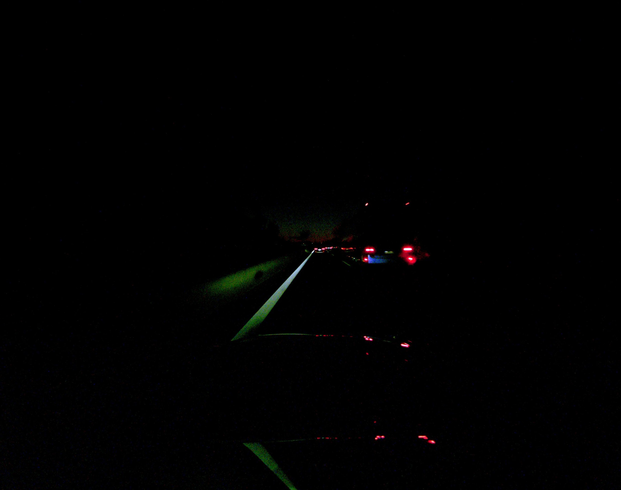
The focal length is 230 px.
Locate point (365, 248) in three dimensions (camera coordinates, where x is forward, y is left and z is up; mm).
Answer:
(13208, -2905, -268)

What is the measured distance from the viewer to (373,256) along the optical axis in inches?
467

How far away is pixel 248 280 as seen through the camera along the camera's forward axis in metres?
8.39

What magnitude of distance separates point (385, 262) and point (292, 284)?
537 cm

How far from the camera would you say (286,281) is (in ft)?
32.2

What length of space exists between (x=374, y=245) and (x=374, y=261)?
0.82 metres

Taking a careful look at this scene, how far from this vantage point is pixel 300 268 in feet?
50.1

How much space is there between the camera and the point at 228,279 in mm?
6732

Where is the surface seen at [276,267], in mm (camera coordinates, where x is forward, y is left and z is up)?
(13642, 2256, -1410)

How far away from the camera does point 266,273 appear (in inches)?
434

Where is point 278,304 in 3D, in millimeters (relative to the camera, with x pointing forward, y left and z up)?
(5934, 917, -1529)

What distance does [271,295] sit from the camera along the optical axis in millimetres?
6931

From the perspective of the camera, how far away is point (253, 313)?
5100 millimetres

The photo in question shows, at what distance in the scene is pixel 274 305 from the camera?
5.77 metres
